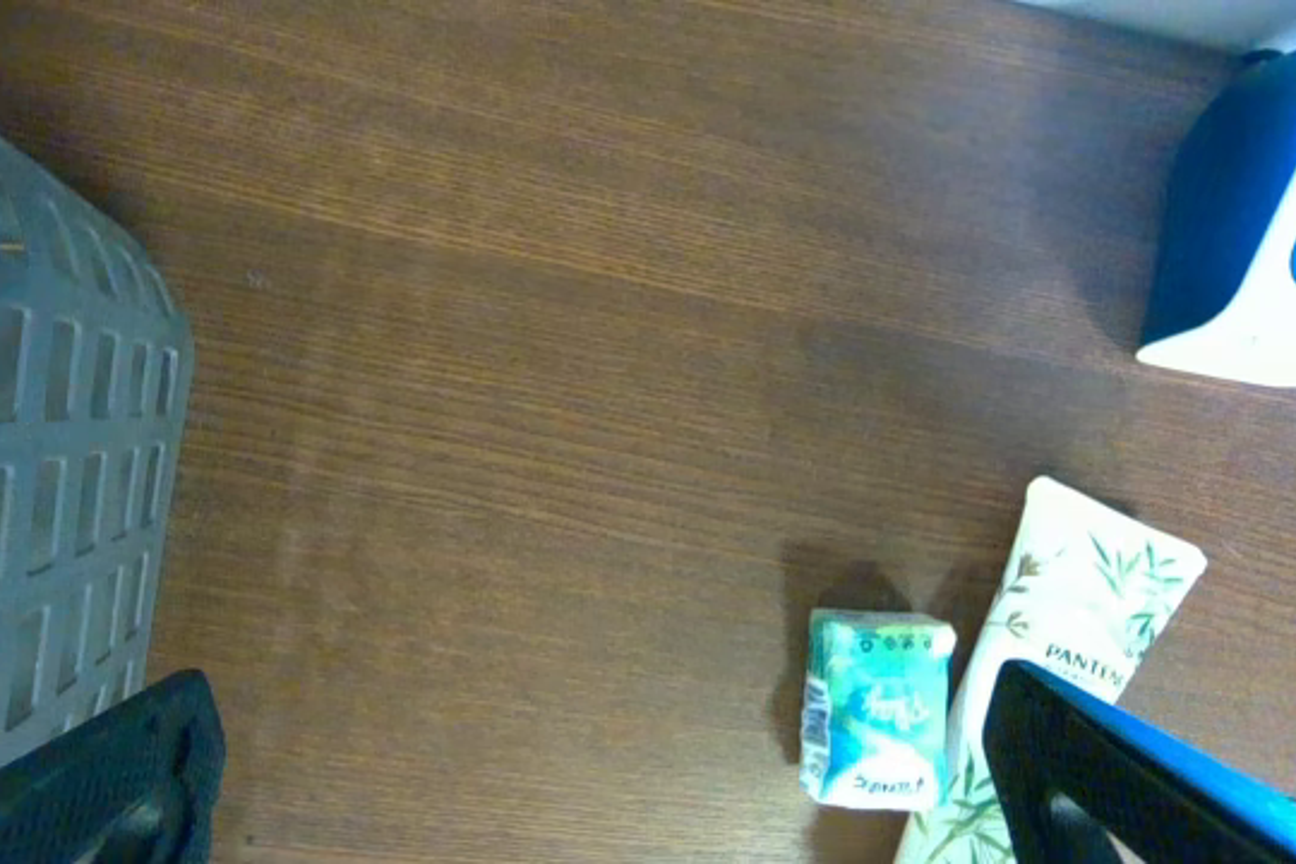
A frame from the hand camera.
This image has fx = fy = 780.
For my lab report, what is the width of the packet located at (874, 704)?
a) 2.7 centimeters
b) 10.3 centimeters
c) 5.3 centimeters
c)
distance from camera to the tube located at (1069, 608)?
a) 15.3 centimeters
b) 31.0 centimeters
b)
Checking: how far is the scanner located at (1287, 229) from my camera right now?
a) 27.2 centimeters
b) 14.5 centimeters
a)
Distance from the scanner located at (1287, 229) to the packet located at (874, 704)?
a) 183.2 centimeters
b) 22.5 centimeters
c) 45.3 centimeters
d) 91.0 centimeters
b)
